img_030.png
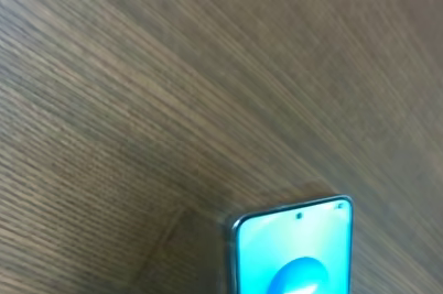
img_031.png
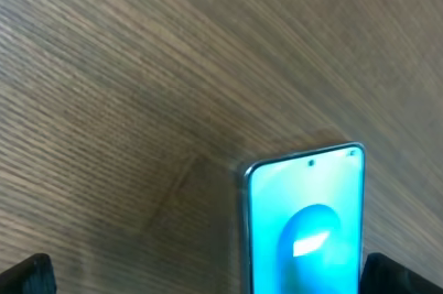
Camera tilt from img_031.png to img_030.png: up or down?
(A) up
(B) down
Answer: (A) up
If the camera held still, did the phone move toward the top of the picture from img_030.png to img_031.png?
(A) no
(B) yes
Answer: (B) yes
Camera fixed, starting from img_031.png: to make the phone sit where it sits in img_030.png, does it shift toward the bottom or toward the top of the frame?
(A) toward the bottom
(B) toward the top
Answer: (A) toward the bottom
